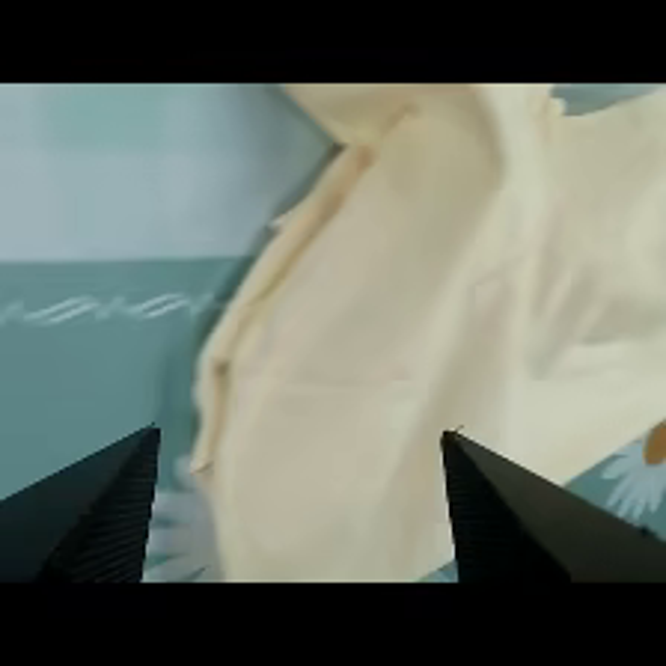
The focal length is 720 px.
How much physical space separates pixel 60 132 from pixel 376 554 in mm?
262

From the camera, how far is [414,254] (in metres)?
0.33

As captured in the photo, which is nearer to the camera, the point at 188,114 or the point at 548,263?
the point at 188,114

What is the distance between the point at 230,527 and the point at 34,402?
11.0 cm

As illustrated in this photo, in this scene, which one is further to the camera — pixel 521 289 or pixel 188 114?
pixel 521 289

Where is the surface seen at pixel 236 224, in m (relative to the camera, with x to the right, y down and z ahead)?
(-0.028, -0.046, 0.276)

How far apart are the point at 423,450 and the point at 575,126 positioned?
180 millimetres

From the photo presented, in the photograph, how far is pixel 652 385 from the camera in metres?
0.46

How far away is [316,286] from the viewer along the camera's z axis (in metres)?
0.30

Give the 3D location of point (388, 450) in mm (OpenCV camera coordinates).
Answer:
(39, 53, 358)

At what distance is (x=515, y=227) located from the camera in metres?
0.35

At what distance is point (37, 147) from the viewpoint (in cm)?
23.1

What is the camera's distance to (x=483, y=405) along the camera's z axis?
385 millimetres

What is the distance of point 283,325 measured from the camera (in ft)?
0.99

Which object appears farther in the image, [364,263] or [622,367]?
[622,367]

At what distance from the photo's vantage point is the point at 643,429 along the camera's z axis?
1.566ft

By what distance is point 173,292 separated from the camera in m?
0.27

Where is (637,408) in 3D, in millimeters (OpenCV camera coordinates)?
(213, 42, 464)

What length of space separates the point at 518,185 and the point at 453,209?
4.2 centimetres

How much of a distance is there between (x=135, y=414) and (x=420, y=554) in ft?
0.66
